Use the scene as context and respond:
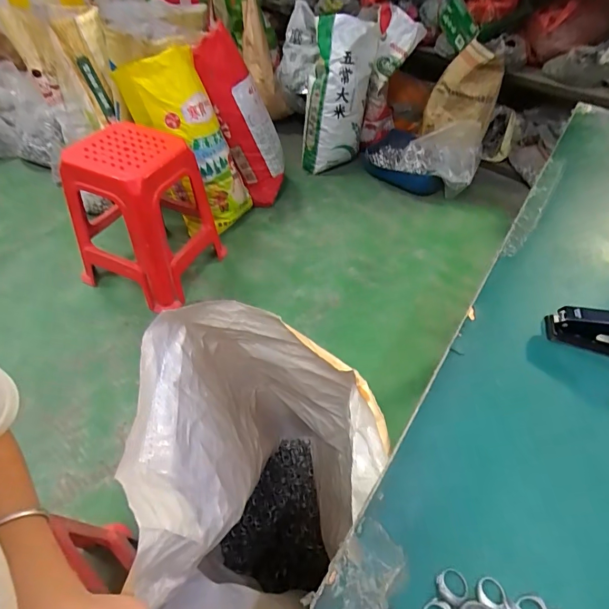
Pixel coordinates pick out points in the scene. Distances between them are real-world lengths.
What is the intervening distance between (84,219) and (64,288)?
0.326 meters

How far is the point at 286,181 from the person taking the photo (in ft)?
6.619

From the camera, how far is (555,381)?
0.455 m

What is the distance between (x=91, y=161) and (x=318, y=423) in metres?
1.048

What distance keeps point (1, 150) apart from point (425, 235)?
7.419 feet

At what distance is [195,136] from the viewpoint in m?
1.506

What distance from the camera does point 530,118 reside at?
79.90 inches

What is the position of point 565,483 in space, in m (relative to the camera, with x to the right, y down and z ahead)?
(0.244, 0.168, 0.372)

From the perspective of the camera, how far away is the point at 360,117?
6.397 ft

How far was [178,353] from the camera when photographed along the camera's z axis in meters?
0.518

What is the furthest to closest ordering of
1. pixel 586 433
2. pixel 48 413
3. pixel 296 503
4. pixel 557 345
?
pixel 48 413 > pixel 296 503 > pixel 557 345 > pixel 586 433

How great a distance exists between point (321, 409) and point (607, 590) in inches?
16.71

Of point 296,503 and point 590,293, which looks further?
point 296,503

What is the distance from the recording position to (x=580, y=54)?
174.0cm

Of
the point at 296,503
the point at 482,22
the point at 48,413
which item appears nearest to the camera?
the point at 296,503

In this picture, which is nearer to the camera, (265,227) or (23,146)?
(265,227)

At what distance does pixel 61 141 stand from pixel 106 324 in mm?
1167

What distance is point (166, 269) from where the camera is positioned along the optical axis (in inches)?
54.06

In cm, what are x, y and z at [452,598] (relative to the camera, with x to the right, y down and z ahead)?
(11.4, 22.5, 30.4)

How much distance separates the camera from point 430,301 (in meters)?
1.625

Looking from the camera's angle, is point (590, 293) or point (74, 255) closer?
point (590, 293)

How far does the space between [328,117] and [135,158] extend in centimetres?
107.6

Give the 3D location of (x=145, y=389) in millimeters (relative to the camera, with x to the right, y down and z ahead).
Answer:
(-177, 94, 442)
